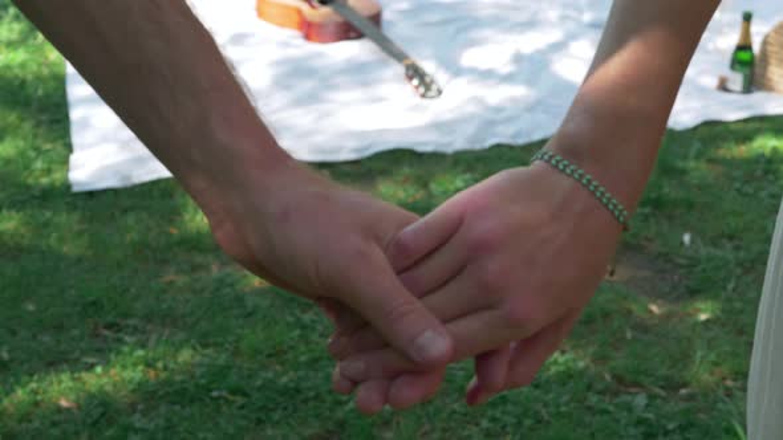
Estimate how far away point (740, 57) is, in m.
4.46
